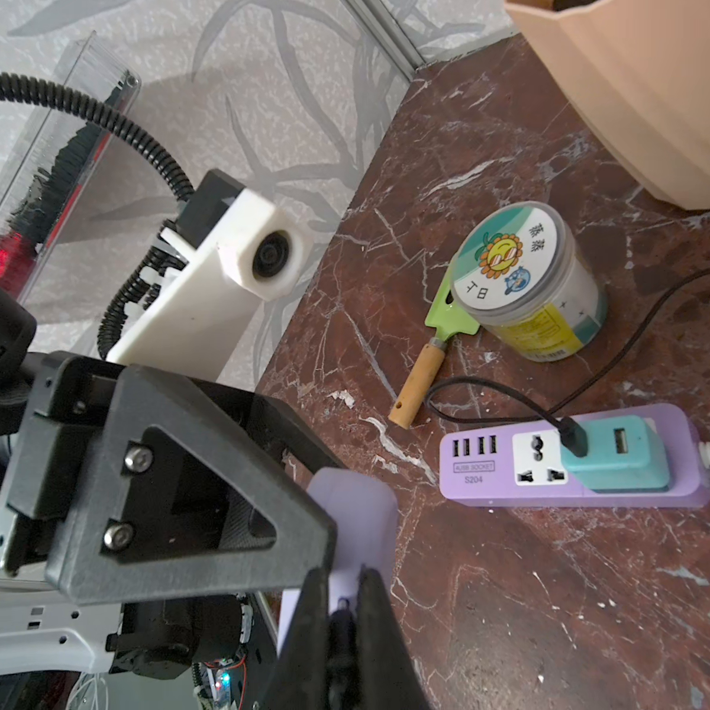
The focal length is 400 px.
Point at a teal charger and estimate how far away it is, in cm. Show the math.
Pixel: (622, 464)
Opposite edges: (615, 417), (616, 492)
Span in the image = sqrt((616 - 615)^2 + (492 - 417)^2) = 75 px
Actual span: about 4.0 cm
Distance from the camera = focal length * actual span / span in the image = 400 * 4.0 / 75 = 21.3 cm
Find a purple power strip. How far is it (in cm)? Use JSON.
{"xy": [492, 474], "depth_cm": 28.9}
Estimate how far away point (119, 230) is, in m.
0.570
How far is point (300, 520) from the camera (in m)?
0.101
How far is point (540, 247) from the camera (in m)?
0.261
